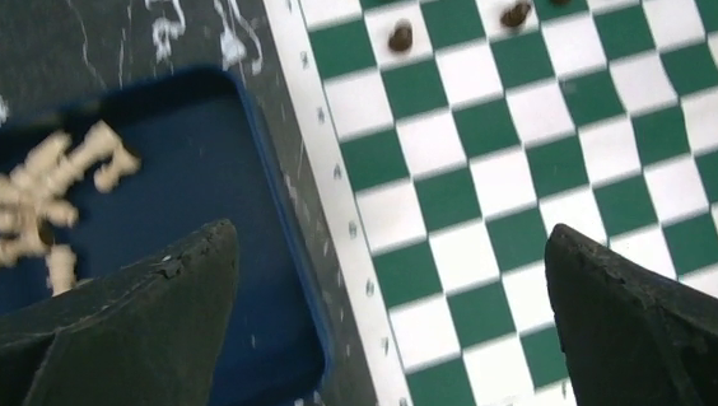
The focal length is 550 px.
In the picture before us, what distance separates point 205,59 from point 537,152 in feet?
0.714

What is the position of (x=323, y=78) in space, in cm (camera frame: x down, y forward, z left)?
(-7.9, 34.5, 2.1)

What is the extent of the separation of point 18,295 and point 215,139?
14.5 centimetres

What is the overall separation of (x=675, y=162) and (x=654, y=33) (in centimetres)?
8.8

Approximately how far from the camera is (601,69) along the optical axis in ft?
1.138

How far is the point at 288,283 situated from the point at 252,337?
3.8 centimetres

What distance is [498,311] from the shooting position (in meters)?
0.341

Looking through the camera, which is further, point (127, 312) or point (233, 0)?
point (233, 0)

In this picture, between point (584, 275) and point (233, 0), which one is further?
point (233, 0)

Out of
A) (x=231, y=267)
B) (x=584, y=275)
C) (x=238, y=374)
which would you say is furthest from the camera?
(x=238, y=374)

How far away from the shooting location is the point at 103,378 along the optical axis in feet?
0.282

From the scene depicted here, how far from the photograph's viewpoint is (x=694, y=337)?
0.240 feet

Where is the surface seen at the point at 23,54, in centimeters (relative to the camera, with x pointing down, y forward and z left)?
(-9.2, 34.6, 20.5)

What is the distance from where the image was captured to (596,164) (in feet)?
1.130

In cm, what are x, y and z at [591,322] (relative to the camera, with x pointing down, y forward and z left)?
(2.5, 11.1, -4.8)

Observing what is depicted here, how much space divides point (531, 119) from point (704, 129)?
4.66 inches

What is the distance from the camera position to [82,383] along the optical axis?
8.0cm

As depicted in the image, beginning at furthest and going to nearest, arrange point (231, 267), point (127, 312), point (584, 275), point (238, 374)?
point (238, 374)
point (231, 267)
point (584, 275)
point (127, 312)

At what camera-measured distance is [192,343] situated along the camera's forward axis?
4.73 inches

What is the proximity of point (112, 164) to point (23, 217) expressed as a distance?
56mm

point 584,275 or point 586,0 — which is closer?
point 584,275

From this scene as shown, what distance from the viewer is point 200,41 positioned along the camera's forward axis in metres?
0.347

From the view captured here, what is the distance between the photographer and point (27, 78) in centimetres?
34.5
